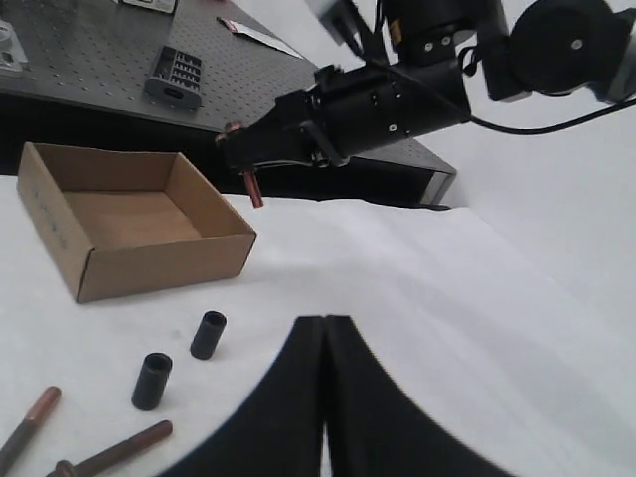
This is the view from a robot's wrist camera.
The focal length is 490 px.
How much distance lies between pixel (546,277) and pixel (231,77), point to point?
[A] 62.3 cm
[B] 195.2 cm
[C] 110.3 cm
A
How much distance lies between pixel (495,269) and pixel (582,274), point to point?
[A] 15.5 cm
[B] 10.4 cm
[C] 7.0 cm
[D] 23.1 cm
A
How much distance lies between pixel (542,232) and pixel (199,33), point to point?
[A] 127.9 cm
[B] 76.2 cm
B
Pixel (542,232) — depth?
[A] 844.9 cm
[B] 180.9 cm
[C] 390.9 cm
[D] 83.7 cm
D
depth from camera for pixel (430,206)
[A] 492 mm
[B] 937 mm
B
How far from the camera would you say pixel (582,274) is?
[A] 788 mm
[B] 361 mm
A
